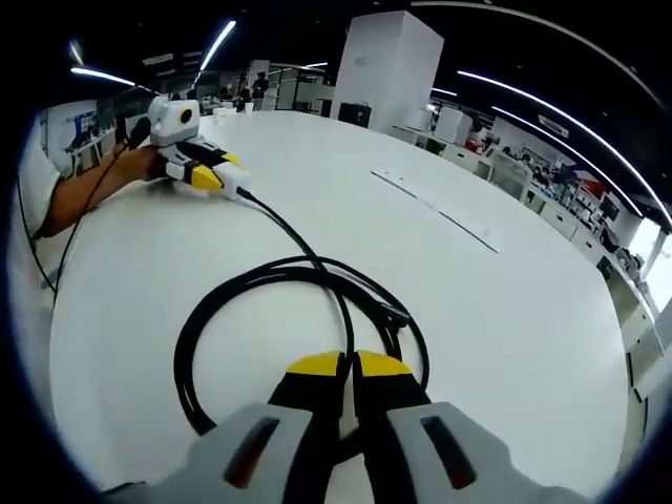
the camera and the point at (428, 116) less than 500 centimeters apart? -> yes
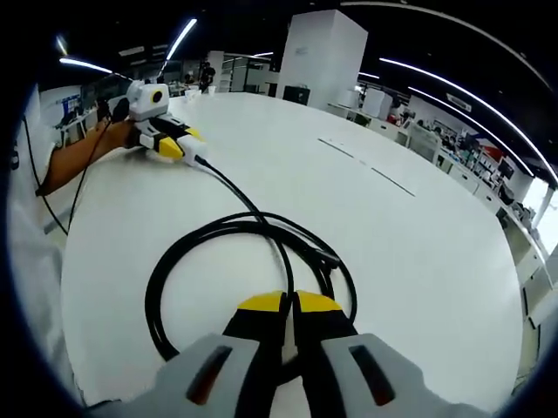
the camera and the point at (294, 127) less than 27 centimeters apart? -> no
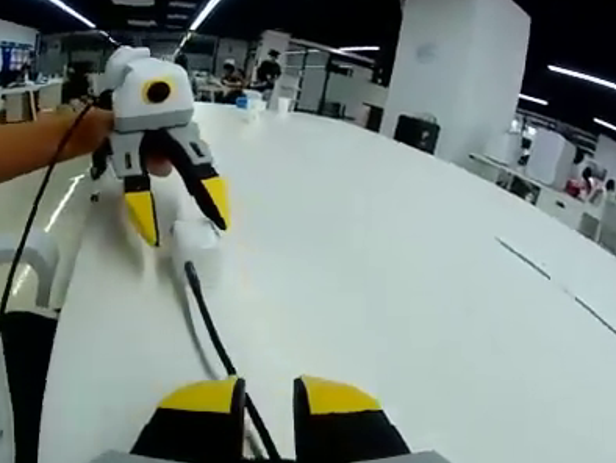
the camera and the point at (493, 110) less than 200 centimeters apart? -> no
